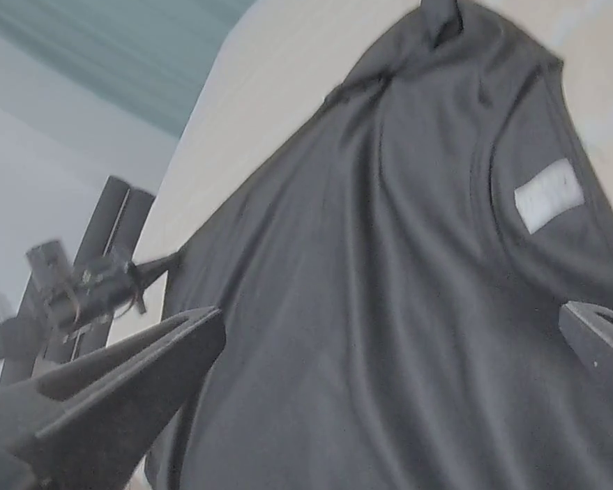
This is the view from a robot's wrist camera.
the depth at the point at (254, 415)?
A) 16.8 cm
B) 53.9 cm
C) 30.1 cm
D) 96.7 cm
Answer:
C
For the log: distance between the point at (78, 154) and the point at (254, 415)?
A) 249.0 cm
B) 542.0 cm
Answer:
A
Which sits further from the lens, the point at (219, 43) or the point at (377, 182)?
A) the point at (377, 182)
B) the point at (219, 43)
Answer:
B
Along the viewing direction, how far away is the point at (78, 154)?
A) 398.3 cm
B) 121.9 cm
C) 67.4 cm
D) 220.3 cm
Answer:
D
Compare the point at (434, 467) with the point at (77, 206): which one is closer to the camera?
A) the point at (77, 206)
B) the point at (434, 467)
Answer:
B
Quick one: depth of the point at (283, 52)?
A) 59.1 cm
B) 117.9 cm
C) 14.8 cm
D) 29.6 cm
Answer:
A
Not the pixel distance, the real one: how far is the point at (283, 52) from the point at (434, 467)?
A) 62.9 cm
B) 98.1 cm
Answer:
A
